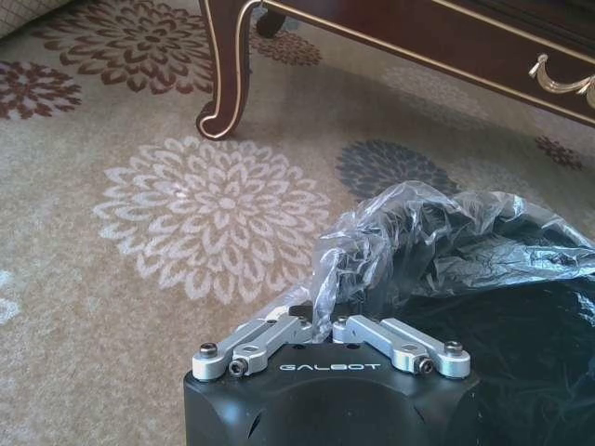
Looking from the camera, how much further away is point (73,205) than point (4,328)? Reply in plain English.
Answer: Point (73,205) is 14.8 centimetres farther back.
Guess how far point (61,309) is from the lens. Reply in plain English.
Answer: Its depth is about 49.2 centimetres.
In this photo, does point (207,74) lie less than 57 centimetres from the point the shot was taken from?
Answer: No.
